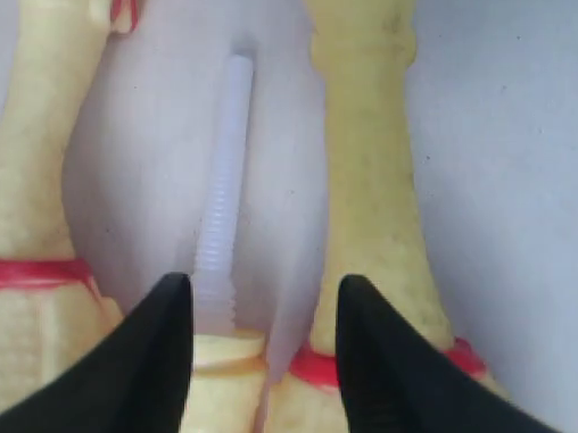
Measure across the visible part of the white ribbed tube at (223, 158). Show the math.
Actual size ~ 10.1 cm
Endpoints: (210, 333), (231, 56)
Size in the image = sqrt((231 - 210)**2 + (333 - 56)**2) = 278 px
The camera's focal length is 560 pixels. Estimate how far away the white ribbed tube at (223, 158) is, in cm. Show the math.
Distance = focal length * actual size / size in the image = 560 * 10.1 / 278 = 20.3 cm
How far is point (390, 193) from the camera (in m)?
0.16
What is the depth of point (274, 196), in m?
0.20
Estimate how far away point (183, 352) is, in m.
0.11
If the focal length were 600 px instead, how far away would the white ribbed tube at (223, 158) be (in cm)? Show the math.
Distance = focal length * actual size / size in the image = 600 * 10.1 / 278 = 21.8 cm
